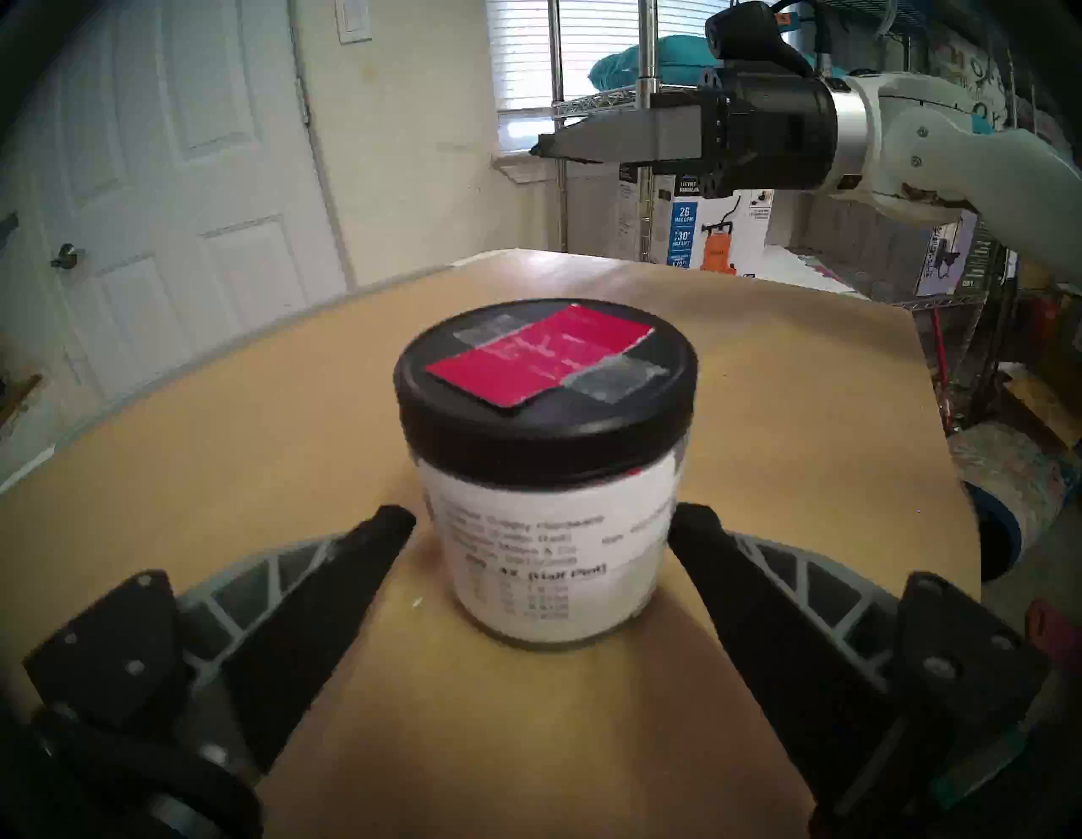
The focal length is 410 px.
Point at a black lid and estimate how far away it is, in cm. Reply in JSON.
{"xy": [561, 438], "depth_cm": 6.4}
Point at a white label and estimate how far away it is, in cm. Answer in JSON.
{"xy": [546, 566], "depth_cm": 8.6}
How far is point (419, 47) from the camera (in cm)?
74.9
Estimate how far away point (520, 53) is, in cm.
84.7
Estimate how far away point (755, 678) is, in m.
0.07
